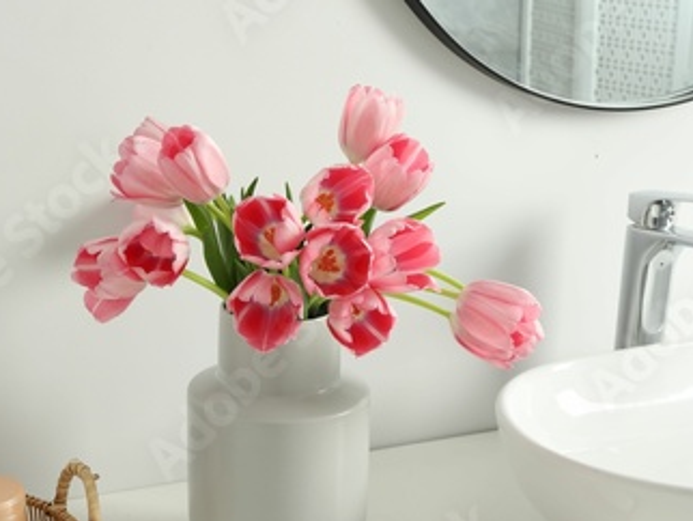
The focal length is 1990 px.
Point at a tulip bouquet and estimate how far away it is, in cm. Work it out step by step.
Pixel: (300, 242)
Endpoints: (115, 194), (536, 302)
Apparent size = √((536 - 115)² + (302 - 194)²) = 435 px
Actual size ≈ 32.4 cm
Distance = focal length · actual size / apparent size = 1990 · 32.4 / 435 = 148.2 cm
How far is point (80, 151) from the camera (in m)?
1.667
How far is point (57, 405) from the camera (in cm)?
172.6
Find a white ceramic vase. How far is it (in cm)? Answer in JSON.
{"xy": [278, 457], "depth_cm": 155.6}
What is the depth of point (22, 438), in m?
1.722
